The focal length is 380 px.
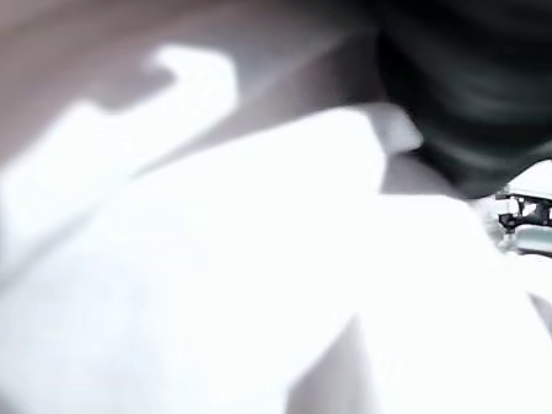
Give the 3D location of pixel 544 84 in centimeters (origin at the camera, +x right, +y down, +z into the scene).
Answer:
(5.2, -2.4, 7.2)

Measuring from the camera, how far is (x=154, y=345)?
75 millimetres

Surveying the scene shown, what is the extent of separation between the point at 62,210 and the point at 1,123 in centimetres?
2.2

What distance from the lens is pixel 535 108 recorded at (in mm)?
81

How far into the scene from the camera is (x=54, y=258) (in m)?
0.075

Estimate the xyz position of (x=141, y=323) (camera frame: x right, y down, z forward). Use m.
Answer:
(-0.025, 0.022, 0.075)

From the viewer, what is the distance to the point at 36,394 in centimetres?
7.0

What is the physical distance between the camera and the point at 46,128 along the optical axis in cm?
7.8

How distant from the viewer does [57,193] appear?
7.6 centimetres

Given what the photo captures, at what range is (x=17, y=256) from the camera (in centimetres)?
7.4

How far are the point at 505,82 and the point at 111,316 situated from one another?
0.093 m

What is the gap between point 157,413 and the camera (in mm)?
73

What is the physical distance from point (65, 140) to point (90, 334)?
0.038 meters

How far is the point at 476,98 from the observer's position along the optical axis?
0.086 m

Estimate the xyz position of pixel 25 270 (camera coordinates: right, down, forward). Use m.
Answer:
(-0.046, 0.012, 0.074)

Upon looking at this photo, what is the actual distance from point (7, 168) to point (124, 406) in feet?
0.160

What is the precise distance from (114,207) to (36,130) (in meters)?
0.021

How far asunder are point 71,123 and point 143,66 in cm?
1.9
